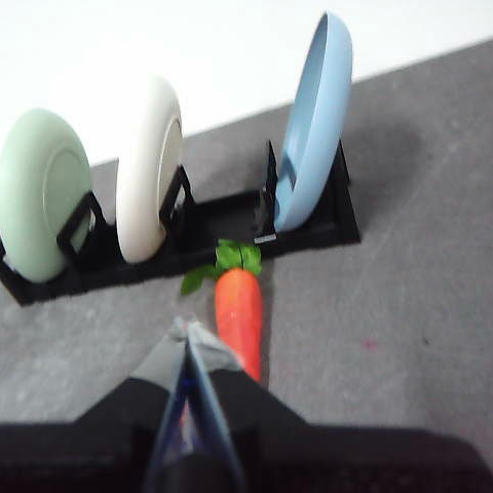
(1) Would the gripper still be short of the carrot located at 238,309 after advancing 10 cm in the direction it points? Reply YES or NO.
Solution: YES
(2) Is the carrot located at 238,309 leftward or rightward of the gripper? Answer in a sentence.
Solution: To grasp the carrot located at 238,309, the jaws have to slide right.
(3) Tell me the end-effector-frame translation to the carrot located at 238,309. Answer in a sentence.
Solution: The TCP reaches the carrot located at 238,309 after a tool-frame translation of 4.1 cm to the right, 11.1 cm down and 21.2 cm forward.
